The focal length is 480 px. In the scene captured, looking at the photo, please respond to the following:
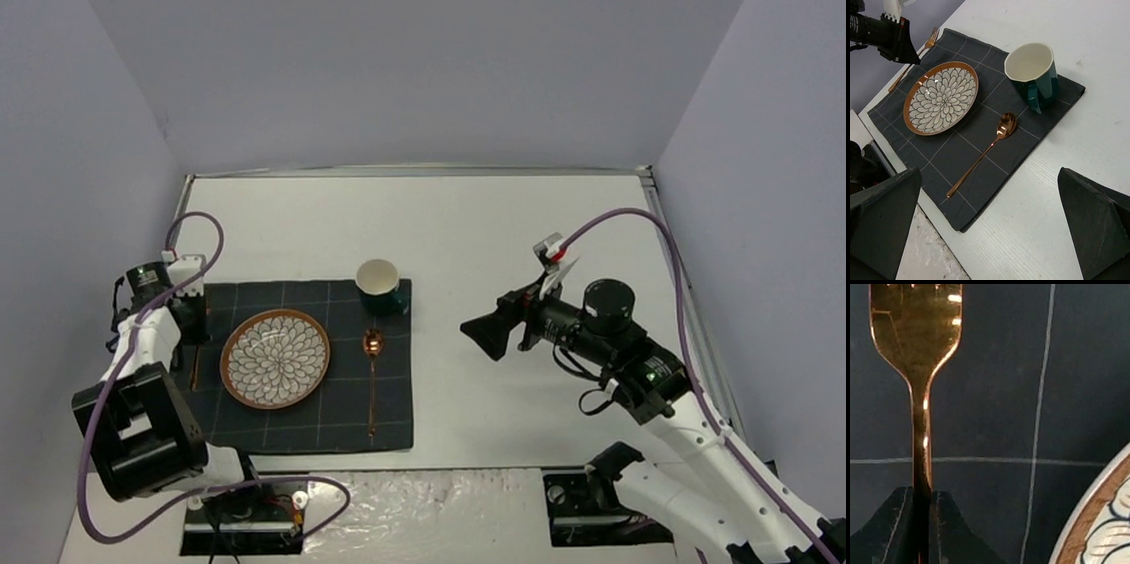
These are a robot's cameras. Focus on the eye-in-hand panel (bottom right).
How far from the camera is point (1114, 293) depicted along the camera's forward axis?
0.18 metres

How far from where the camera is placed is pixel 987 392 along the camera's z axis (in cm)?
18.4

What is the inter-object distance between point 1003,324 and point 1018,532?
0.08 meters

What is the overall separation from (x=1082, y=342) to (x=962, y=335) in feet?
0.14

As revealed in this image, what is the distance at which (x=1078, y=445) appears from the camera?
18.9 centimetres

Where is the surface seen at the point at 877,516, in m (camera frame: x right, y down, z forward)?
(-0.028, 0.023, 0.116)

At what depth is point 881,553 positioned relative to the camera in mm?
92

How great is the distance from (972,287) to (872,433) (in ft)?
0.22

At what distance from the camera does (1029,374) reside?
0.600 ft

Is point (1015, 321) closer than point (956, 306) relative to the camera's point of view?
No

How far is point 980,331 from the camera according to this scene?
0.18m

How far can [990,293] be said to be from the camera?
17.6 centimetres

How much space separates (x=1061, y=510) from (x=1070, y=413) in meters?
0.04

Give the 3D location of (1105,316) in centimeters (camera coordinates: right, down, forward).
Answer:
(4.1, -3.8, 17.8)

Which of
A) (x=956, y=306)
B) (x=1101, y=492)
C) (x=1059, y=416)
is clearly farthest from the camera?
(x=1059, y=416)

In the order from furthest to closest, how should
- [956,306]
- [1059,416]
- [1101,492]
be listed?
[1059,416]
[1101,492]
[956,306]

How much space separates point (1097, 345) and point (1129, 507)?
0.198ft

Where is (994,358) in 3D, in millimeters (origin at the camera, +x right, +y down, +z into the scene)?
(1, -24, 181)

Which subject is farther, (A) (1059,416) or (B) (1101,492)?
(A) (1059,416)

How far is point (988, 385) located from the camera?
0.602 feet

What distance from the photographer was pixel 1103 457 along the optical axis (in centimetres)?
19.0
